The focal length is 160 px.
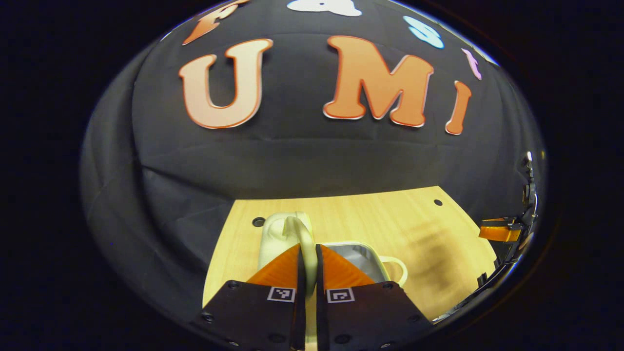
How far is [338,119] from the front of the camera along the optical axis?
0.425 m

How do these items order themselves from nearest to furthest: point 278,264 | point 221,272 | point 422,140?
point 278,264
point 221,272
point 422,140

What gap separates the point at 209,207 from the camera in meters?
0.631

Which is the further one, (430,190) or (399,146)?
(430,190)

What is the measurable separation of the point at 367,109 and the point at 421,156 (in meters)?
0.346

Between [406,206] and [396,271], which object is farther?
[406,206]

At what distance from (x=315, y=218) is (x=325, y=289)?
1.770 ft

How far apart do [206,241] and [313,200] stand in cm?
63.9

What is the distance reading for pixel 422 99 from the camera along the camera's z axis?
352 millimetres

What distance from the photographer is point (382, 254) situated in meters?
0.424

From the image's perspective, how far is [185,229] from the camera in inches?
22.35

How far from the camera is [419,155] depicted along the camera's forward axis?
524mm

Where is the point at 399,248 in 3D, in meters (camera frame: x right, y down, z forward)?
(0.312, 0.280, 0.432)

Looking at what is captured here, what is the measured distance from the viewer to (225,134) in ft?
1.411

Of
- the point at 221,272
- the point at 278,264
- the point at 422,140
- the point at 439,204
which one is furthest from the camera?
the point at 439,204

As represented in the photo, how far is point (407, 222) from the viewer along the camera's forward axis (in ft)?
1.770

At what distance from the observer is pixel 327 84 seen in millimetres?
346

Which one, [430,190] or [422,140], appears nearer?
[422,140]

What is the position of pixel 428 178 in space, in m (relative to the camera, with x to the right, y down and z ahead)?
(0.597, -0.002, 0.633)

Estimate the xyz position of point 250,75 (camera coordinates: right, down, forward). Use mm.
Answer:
(-162, -313, 306)

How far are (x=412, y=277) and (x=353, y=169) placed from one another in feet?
1.631

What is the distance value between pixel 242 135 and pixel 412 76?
1.916 ft

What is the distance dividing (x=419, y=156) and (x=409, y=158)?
56mm
